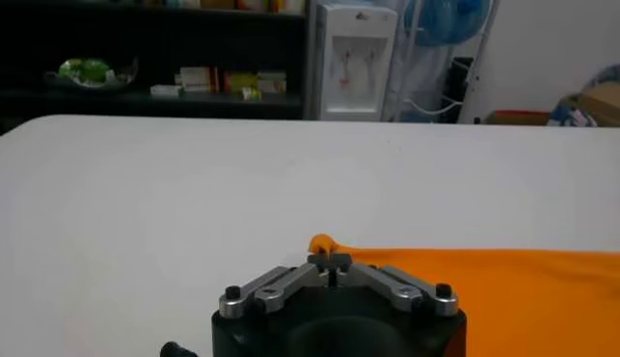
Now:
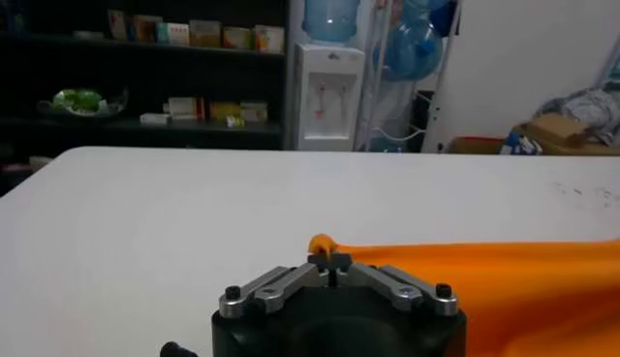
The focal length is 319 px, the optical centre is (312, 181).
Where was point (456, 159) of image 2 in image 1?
[532, 133]
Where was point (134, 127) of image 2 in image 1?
[144, 100]
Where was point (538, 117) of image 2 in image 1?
[592, 87]
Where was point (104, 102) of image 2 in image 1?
[111, 72]
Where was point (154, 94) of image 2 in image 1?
[166, 64]
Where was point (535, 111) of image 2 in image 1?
[588, 81]
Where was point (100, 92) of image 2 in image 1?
[108, 62]
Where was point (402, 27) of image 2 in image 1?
out of view
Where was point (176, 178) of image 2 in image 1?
[164, 157]
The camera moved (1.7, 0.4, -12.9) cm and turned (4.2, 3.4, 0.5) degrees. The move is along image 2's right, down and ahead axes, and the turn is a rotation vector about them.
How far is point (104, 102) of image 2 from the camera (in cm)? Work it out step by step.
Match in image 1: (111, 72)
Lens distortion: small
With the camera's turn undone = (111, 72) rotated by (-4.2, -3.4, -0.5) degrees = (88, 96)
Disparity in x = 88 − 104 = -16 px
Pixels from centre = 88 − 312 = -224 px
Depth = (focal length × move right − pixels from centre × move ahead) / disparity = (319 × 1.7 − (-224) × (-12.9)) / (-16) = (542.3 − 2889.6) / (-16) = -2347.3 / (-16) = 146.7 cm
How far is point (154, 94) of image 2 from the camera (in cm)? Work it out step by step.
Match in image 1: (166, 64)
Lens distortion: small
With the camera's turn undone = (166, 64) rotated by (-4.2, -3.4, -0.5) degrees = (145, 88)
Disparity in x = 145 − 154 = -9 px, too small to triangulate
Estimated depth ≈ 173.7 cm
